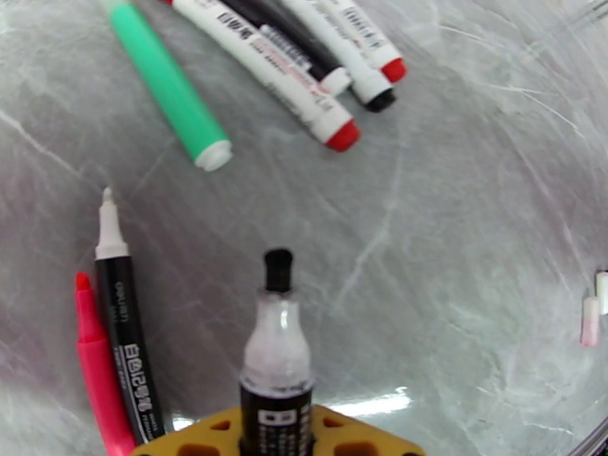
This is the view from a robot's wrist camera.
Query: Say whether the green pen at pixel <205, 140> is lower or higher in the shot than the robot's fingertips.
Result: higher
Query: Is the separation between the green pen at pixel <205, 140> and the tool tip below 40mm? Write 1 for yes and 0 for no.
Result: 0
